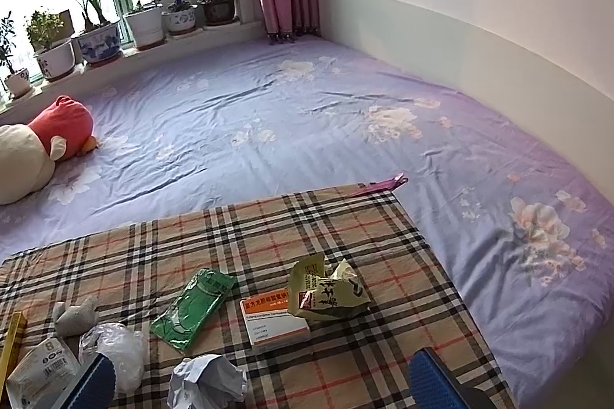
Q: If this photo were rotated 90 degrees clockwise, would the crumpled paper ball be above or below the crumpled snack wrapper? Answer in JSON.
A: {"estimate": "above"}
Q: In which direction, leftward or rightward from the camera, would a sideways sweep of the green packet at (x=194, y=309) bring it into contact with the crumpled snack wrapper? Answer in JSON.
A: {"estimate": "rightward"}
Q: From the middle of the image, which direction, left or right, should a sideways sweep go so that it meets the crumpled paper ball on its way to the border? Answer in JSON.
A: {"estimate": "left"}
